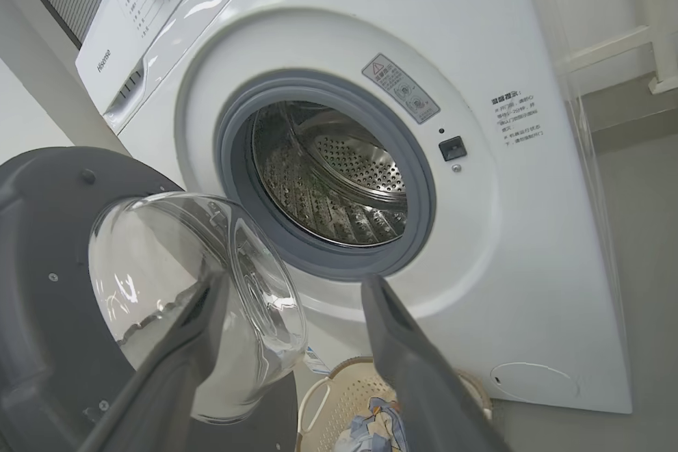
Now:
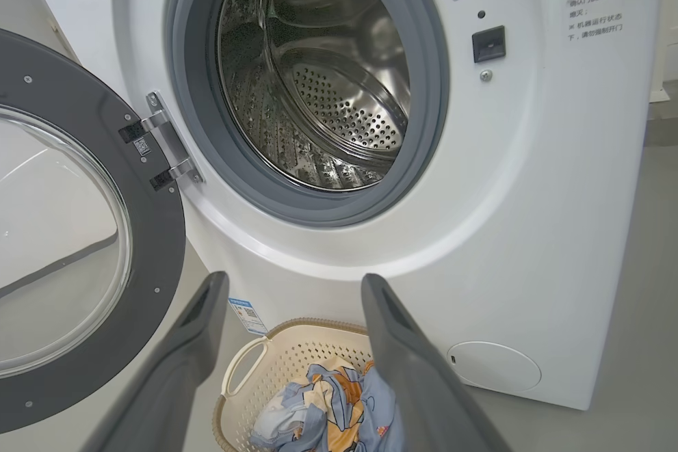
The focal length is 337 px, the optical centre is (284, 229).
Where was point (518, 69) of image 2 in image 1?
[478, 163]
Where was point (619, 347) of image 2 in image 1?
[659, 349]
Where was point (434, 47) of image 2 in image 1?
[413, 153]
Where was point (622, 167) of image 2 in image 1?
[578, 222]
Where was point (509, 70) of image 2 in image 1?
[472, 164]
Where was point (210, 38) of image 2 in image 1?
[246, 149]
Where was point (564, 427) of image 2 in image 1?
[611, 433]
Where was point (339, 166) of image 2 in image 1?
[369, 213]
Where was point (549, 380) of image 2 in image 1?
[586, 391]
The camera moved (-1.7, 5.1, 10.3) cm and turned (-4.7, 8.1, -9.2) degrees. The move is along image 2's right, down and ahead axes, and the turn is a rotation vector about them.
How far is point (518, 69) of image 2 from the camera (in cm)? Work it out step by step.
Match in image 1: (478, 163)
Lens distortion: small
Without the rotation = (478, 163) rotated by (4.7, -8.1, 9.2) degrees = (431, 166)
Disparity in y = 166 - 69 = 97 px
Pixels from centre = 166 - 229 = -63 px
Depth = (focal length * move down - pixels from centre * move ahead) / disparity = (337 * 5.1 - (-63) * 10.3) / 97 = (1718.7 - (-648.9)) / 97 = 2367.6 / 97 = 24.4 cm
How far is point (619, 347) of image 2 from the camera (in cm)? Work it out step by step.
Match in image 1: (659, 349)
Lens distortion: too large to triangulate
Estimated depth ~ 44.0 cm
